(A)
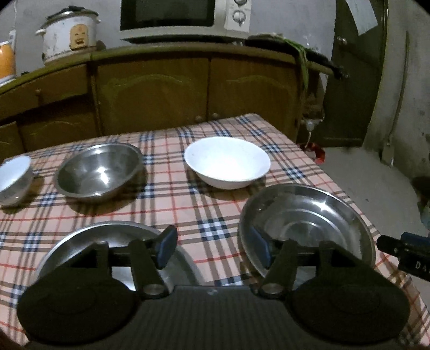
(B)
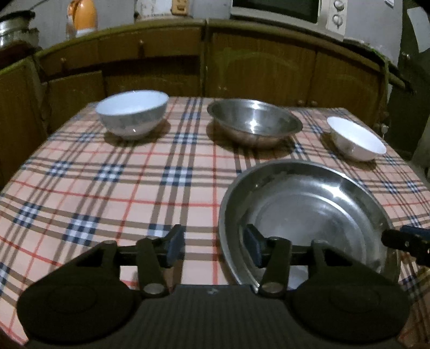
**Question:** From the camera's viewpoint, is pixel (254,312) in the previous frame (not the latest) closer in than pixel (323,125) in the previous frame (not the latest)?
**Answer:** yes

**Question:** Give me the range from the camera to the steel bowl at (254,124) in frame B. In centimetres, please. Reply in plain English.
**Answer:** The depth is 38.5 cm.

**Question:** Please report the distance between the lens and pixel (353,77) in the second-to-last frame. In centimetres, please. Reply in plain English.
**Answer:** Estimated at 121.6 cm.

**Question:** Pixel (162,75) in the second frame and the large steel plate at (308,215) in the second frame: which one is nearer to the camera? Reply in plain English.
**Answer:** The large steel plate at (308,215) in the second frame.

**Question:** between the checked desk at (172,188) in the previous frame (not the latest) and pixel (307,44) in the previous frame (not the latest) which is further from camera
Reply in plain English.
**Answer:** Pixel (307,44) in the previous frame (not the latest) is the farther one.

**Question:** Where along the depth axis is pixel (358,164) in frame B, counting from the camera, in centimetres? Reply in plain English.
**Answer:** Close to 33.9 cm.

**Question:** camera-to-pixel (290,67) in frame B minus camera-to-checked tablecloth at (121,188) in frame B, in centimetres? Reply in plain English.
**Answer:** It's 33.6 cm farther away.

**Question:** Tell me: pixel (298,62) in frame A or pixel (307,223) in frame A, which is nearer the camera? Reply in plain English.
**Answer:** pixel (307,223) in frame A

